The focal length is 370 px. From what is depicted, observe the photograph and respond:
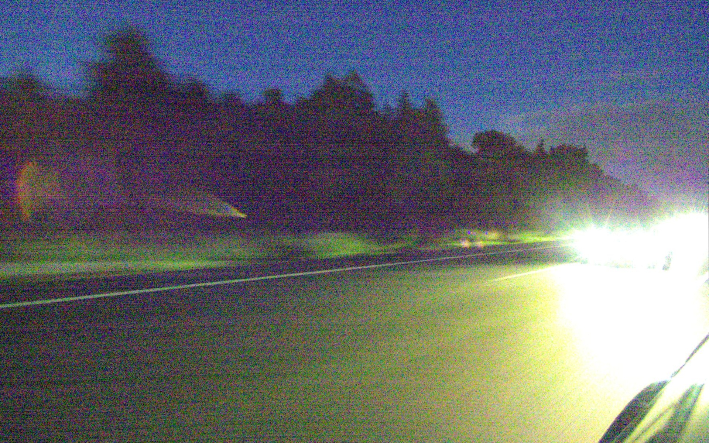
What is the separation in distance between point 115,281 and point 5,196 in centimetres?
697

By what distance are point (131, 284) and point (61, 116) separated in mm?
15907

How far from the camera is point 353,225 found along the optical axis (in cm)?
2093

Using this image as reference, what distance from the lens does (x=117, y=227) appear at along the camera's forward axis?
13.5 m

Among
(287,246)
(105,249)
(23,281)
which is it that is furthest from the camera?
(287,246)

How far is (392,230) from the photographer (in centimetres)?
2203

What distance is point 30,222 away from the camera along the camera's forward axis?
1222 centimetres

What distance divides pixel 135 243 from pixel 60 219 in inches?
153

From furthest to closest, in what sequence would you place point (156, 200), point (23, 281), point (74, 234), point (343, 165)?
point (343, 165), point (156, 200), point (74, 234), point (23, 281)

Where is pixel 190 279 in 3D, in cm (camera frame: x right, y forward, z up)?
(-397, 913, -150)

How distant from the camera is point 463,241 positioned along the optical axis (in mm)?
21961

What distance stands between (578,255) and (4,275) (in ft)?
63.7

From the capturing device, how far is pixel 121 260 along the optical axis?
1055cm

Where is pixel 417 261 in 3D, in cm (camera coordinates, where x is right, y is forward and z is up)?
(238, 1293, -152)

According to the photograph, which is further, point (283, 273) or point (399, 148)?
point (399, 148)

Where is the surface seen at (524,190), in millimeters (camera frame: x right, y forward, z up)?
(18899, 39674, 2814)

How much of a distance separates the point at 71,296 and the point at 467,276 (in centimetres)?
901

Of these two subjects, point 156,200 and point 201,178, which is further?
point 201,178

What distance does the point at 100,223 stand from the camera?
44.6ft

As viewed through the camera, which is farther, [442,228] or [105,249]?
[442,228]

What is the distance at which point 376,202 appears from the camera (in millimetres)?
24579

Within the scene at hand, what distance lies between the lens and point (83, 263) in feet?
31.9

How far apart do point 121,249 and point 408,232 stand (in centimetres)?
1405
